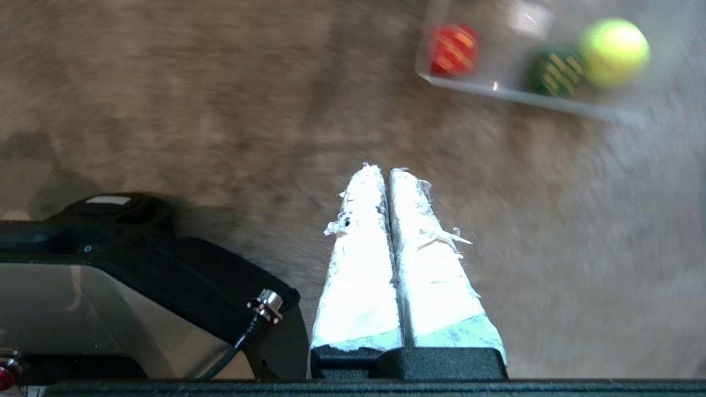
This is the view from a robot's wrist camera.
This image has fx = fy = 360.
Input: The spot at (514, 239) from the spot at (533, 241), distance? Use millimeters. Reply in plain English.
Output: The straight-line distance between the spot at (514, 239) and the spot at (533, 241) is 29 millimeters.
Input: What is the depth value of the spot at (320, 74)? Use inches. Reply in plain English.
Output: The depth of the spot at (320, 74) is 18.0 inches.
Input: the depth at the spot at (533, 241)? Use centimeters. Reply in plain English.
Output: Looking through the camera, the spot at (533, 241) is about 53.5 centimeters away.
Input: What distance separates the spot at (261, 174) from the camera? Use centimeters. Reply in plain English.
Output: Along the camera's viewing axis, the spot at (261, 174) is 51.0 centimeters out.
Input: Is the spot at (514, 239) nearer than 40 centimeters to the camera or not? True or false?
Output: false
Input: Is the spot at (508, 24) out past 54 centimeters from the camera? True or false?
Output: false
